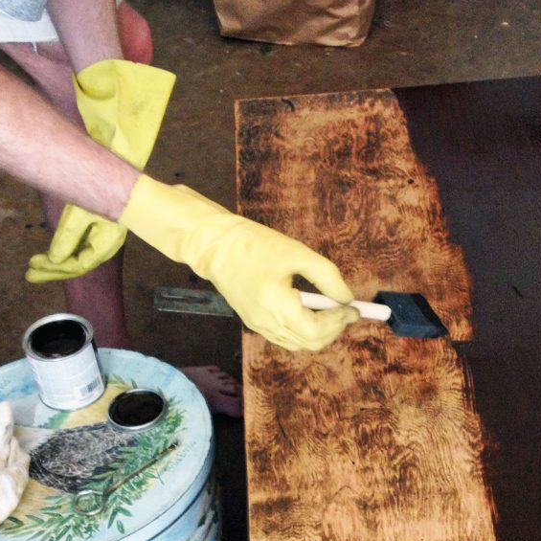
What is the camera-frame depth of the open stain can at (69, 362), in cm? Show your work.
Edge pixels: (51, 315), (76, 410)
True size across the line of sight ≈ 13.2 cm
Apparent size = √((76 - 51)² + (410 - 315)²) = 98 px
Focal length ≈ 1060 px
Distance from the camera = focal length × true size / apparent size = 1060 × 13.2 / 98 = 142.8 cm
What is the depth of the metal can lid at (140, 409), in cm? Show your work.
Edge pixels: (108, 409), (165, 409)
True size across the line of sight ≈ 7.7 cm
Apparent size = 165 - 108 = 57 px
Distance from the camera = focal length × true size / apparent size = 1060 × 7.7 / 57 = 143.2 cm
